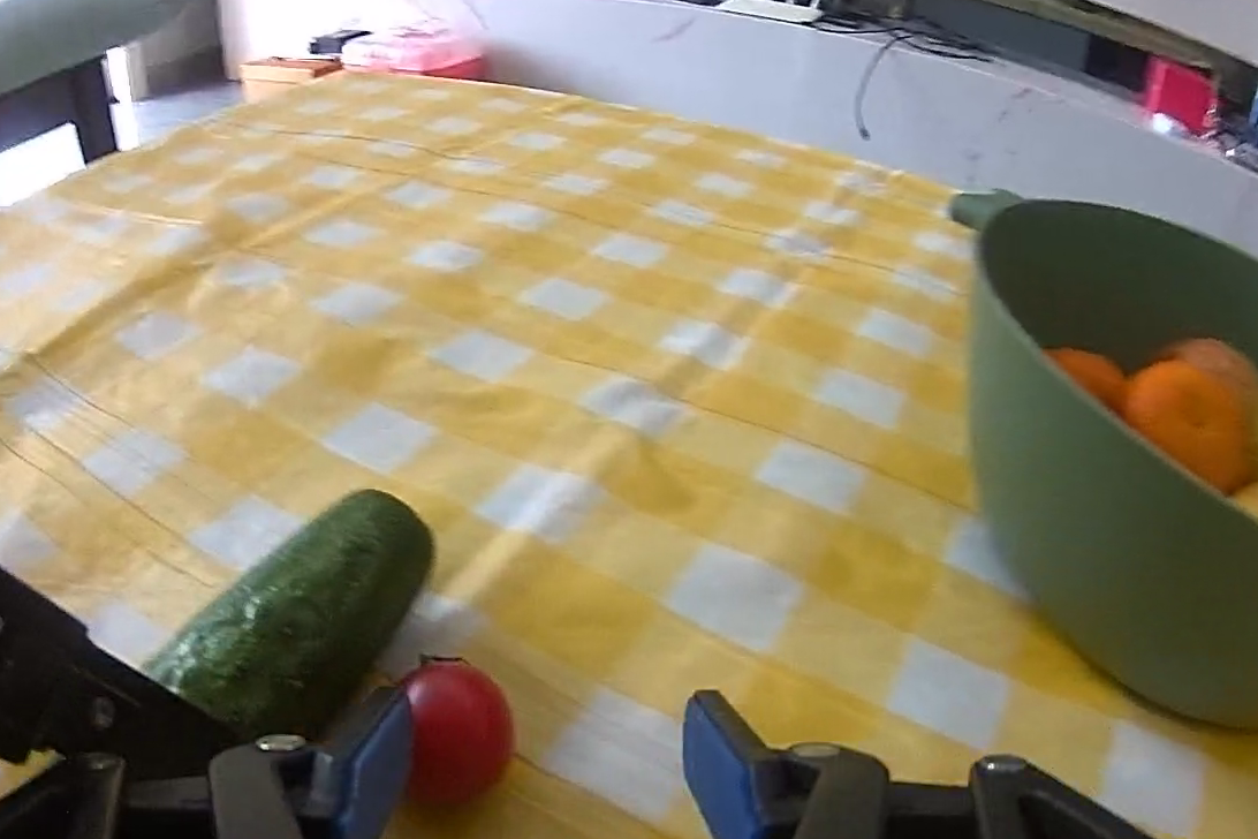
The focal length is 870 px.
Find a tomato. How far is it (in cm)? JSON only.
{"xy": [455, 737], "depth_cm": 16.1}
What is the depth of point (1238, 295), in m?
0.24
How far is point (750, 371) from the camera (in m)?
0.30
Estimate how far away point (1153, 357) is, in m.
0.24
